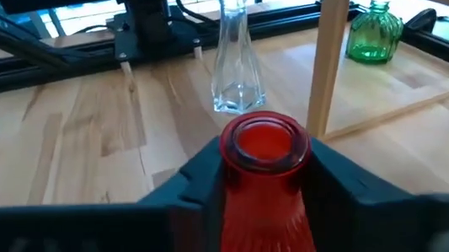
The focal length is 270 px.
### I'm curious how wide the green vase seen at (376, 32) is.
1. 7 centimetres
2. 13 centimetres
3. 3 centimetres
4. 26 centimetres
1.

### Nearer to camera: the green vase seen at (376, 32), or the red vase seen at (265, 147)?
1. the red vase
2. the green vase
1.

